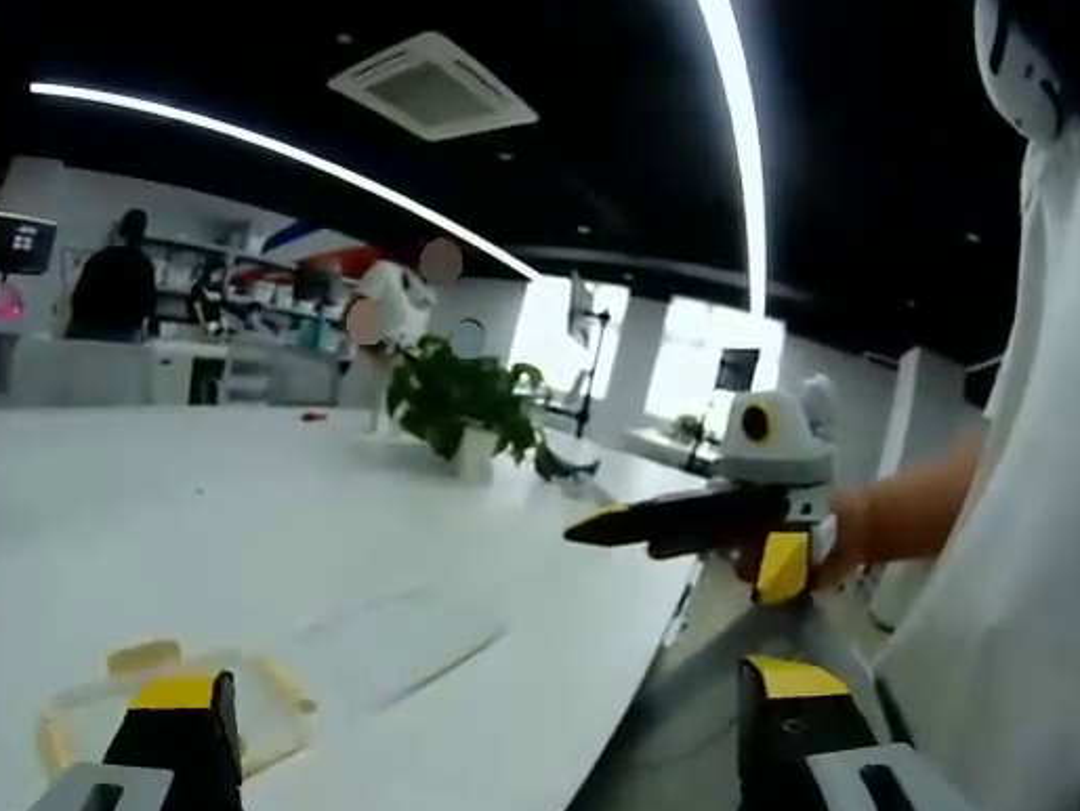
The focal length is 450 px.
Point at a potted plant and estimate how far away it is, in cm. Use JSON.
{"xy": [457, 402], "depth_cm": 91.6}
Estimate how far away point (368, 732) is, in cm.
26.5
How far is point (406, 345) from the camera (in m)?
1.75
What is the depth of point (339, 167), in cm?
331.8
